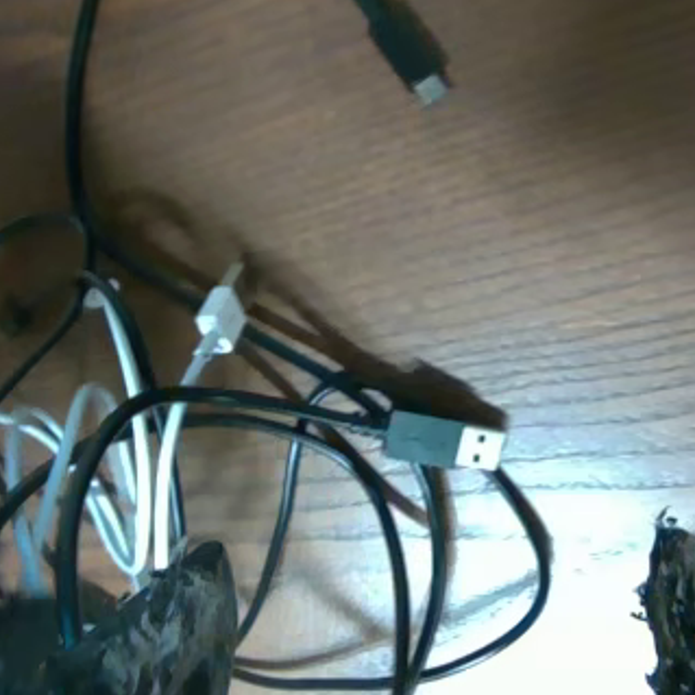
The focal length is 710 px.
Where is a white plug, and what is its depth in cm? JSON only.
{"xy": [218, 316], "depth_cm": 20.2}
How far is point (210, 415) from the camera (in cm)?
22.5
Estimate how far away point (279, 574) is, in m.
0.230
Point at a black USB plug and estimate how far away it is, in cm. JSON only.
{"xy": [447, 439], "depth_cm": 20.4}
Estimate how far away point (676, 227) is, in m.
0.184
